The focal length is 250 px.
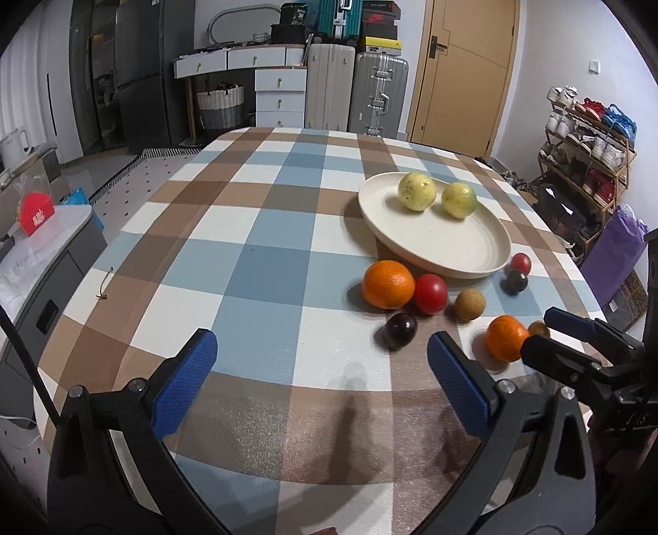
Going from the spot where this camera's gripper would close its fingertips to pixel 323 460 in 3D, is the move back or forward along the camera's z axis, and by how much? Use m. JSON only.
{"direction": "back", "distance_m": 0.018}

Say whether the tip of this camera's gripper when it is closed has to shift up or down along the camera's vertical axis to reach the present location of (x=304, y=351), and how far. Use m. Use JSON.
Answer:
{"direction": "down", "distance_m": 0.030}

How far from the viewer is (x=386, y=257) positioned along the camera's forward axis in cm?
24.5

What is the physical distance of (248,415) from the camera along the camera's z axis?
0.129m

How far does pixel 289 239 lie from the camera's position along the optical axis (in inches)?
9.89

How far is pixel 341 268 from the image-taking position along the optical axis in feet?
0.747

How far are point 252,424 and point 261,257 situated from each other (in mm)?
147

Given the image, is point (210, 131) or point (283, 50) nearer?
point (283, 50)

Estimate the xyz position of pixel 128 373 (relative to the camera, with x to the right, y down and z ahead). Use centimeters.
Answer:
(-14.2, 8.5, 13.0)

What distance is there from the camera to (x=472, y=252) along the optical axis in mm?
259

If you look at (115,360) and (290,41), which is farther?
(290,41)

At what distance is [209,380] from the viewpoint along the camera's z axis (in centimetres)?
14.2

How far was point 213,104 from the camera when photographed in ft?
4.699

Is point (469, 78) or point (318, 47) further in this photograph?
point (469, 78)

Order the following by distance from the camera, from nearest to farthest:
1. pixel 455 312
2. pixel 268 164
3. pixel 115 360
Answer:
1. pixel 115 360
2. pixel 455 312
3. pixel 268 164

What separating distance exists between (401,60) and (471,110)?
3.481ft

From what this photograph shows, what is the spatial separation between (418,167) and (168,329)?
47.1 centimetres

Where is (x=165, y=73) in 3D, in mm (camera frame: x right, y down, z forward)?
(-1157, -1371, 1231)

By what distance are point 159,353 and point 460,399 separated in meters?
0.187

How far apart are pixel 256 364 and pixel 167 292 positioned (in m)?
0.105

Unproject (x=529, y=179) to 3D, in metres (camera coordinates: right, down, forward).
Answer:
(1.810, -0.681, 1.570)

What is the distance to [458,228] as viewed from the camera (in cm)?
29.0

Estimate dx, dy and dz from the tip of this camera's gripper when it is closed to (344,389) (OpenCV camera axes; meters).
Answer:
(0.015, 0.051, 0.018)

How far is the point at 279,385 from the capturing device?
0.482 feet

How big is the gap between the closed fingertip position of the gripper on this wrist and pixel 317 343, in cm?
5.0

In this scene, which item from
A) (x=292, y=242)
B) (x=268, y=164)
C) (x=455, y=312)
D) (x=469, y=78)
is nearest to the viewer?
(x=455, y=312)
